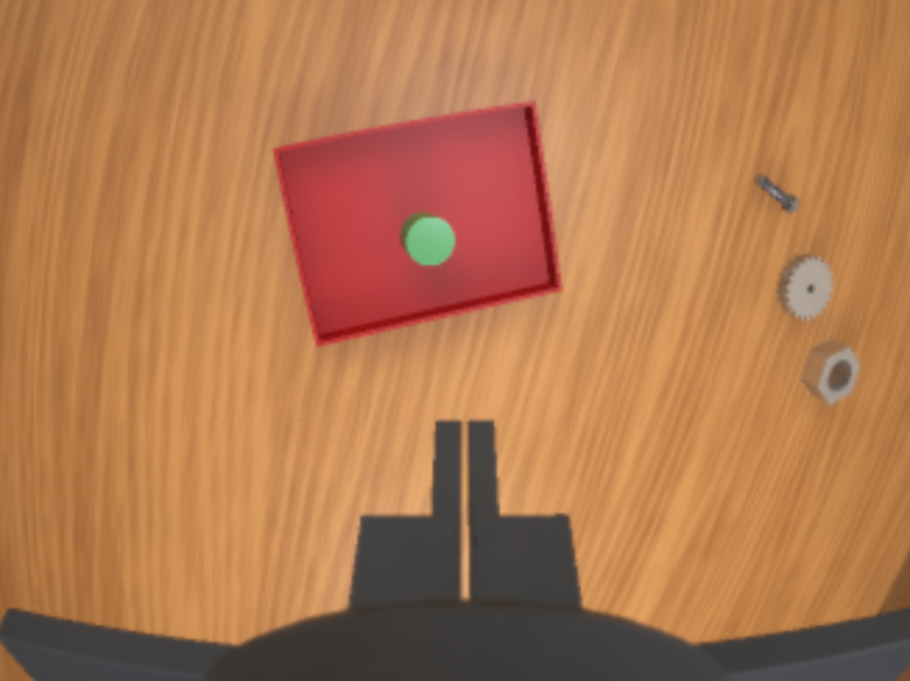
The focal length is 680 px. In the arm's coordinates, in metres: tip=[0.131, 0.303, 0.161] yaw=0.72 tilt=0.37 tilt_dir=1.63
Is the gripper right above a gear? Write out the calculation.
Gear: pixel (805, 286)
Spot straight below the gripper: (360, 246)
Gap right in the picture ≈ 0.291 m
Gap up in the picture ≈ -0.034 m
Picture right, in the arm's axes = (cos(yaw), sin(yaw)) = (cos(0.72), sin(0.72)) = (0.752, 0.659)
Picture up, in the arm's axes = (-sin(yaw), cos(yaw)) = (-0.659, 0.752)
Move = gap right × picture right + gap up × picture up = 0.291 × (0.752, 0.659) + (-0.034) × (-0.659, 0.752) = (0.241, 0.166) m
Target = tip + move = (0.131, 0.303) + (0.241, 0.166) = (0.372, 0.469) m
Length of the move = √(0.241² + 0.166²) = 0.293 m
Lined up (within 0.02 m)? 0.293 ≥ 0.02, so no
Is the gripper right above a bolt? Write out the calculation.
Bolt: pixel (777, 193)
Spot straight below the gripper: (360, 246)
Gap right in the picture ≈ 0.260 m
Gap up in the picture ≈ 0.027 m
Picture right, in the arm's axes = (cos(yaw), sin(yaw)) = (cos(0.72), sin(0.72)) = (0.752, 0.659)
Picture up, in the arm's axes = (-sin(yaw), cos(yaw)) = (-0.659, 0.752)
Move = gap right × picture right + gap up × picture up = 0.260 × (0.752, 0.659) + 0.027 × (-0.659, 0.752) = (0.178, 0.192) m
Target = tip + move = (0.131, 0.303) + (0.178, 0.192) = (0.309, 0.495) m
Length of the move = √(0.178² + 0.192²) = 0.262 m
Lined up (within 0.02 m)? 0.262 ≥ 0.02, so no
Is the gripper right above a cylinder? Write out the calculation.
Cylinder: pixel (428, 238)
Spot straight below the gripper: (360, 246)
Gap right in the picture ≈ 0.033 m
Gap up in the picture ≈ 0.006 m
Picture right, in the arm's axes = (cos(yaw), sin(yaw)) = (cos(0.72), sin(0.72)) = (0.752, 0.659)
Picture up, in the arm's axes = (-sin(yaw), cos(yaw)) = (-0.659, 0.752)
Move = gap right × picture right + gap up × picture up = 0.033 × (0.752, 0.659) + 0.006 × (-0.659, 0.752) = (0.021, 0.026) m
Target = tip + move = (0.131, 0.303) + (0.021, 0.026) = (0.152, 0.329) m
Length of the move = √(0.021² + 0.026²) = 0.033 m
Lined up (within 0.02 m)? 0.033 ≥ 0.02, so no
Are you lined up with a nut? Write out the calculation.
Nut: pixel (819, 372)
Spot straight below the gripper: (360, 246)
Gap right in the picture ≈ 0.310 m
Gap up in the picture ≈ -0.097 m
Picture right, in the arm's axes = (cos(yaw), sin(yaw)) = (cos(0.72), sin(0.72)) = (0.752, 0.659)
Picture up, in the arm's axes = (-sin(yaw), cos(yaw)) = (-0.659, 0.752)
Move = gap right × picture right + gap up × picture up = 0.310 × (0.752, 0.659) + (-0.097) × (-0.659, 0.752) = (0.297, 0.131) m
Target = tip + move = (0.131, 0.303) + (0.297, 0.131) = (0.428, 0.434) m
Length of the move = √(0.297² + 0.131²) = 0.325 m
Lined up (within 0.02 m)? 0.325 ≥ 0.02, so no
